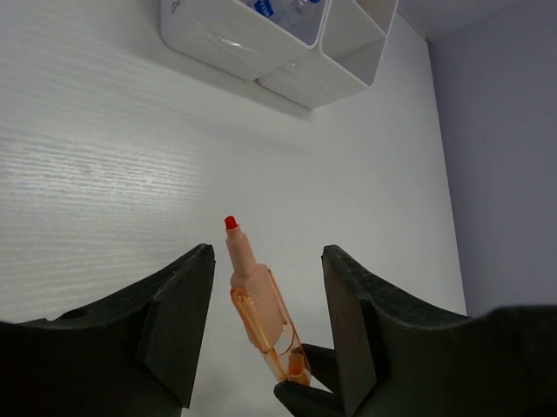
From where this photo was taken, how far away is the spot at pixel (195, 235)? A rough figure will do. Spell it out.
twenty-four centimetres

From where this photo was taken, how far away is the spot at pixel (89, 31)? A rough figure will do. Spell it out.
twenty-one centimetres

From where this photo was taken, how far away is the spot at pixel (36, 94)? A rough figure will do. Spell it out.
eighteen centimetres

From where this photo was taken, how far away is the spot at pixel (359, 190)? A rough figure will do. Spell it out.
forty-two centimetres

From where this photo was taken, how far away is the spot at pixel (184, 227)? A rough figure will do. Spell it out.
twenty-four centimetres

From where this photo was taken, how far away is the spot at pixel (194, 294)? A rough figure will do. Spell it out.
twelve centimetres

